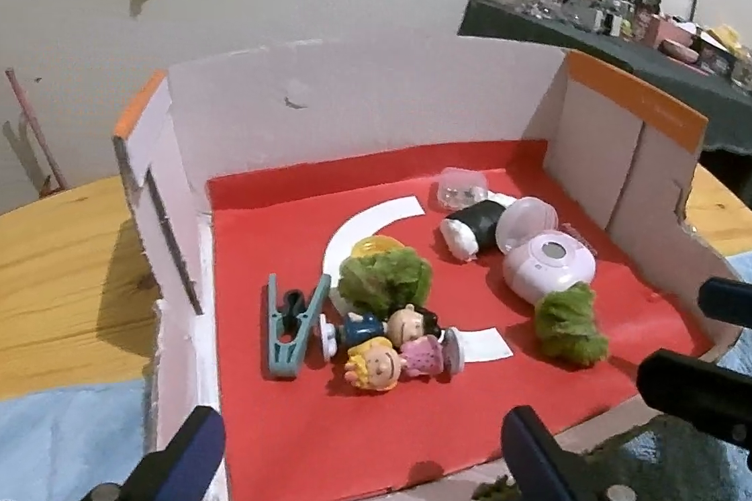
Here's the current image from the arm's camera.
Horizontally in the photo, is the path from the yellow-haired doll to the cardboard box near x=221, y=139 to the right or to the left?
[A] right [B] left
[B] left
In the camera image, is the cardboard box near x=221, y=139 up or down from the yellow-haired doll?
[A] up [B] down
[A] up
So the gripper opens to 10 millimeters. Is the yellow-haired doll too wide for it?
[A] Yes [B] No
[A] Yes
